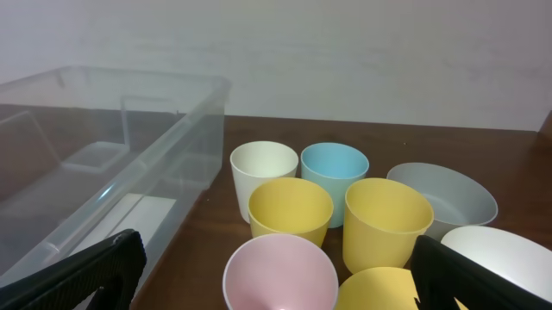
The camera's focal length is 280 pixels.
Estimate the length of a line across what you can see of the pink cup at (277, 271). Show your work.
True span ≈ 7.4 cm
Edges: (224, 271), (335, 271)
Apparent span = 335 - 224 = 111 px
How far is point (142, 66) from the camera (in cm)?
57.4
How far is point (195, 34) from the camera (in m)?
0.534
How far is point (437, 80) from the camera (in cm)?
55.0
